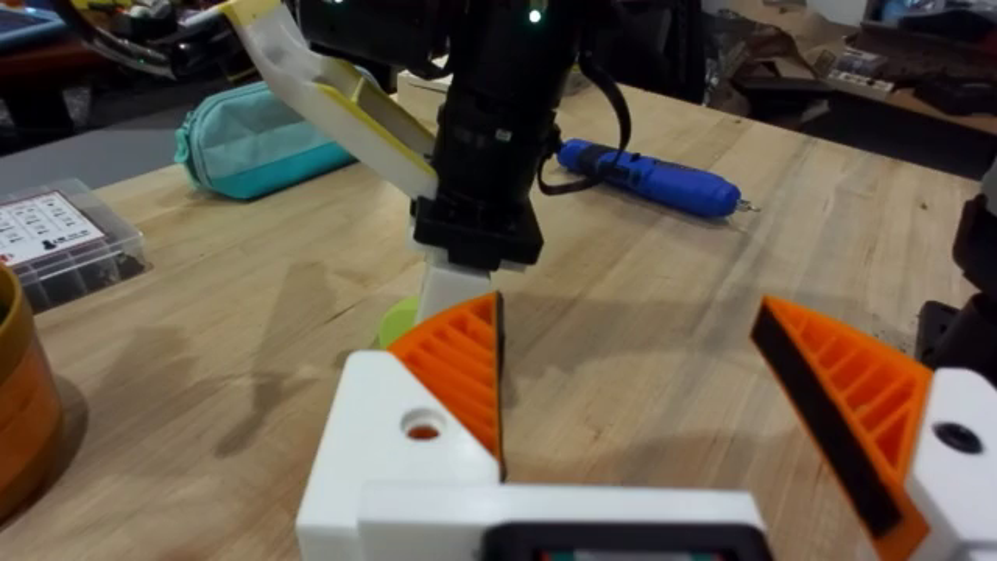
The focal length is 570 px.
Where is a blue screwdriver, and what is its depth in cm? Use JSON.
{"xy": [647, 175], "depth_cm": 61.1}
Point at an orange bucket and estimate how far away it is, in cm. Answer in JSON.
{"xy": [24, 407], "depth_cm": 27.5}
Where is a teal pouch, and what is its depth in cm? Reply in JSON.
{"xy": [257, 131], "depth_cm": 54.6}
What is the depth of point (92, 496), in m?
0.301
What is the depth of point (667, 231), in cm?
57.3
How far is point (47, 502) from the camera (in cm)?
29.6
